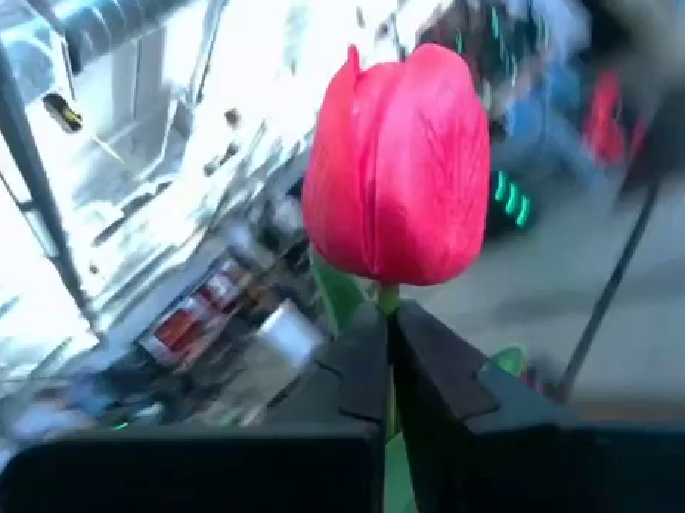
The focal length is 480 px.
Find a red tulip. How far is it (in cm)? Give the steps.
Position in the image: (394, 189)
Opposite edges: (396, 64), (396, 282)
Size in the image = 282 - 64 = 218 px
Real size ~ 4.4 cm
Distance from the camera = focal length * real size / size in the image = 480 * 4.4 / 218 = 9.7 cm
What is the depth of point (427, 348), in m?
0.08
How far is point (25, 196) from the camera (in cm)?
267.9
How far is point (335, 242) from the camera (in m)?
0.10
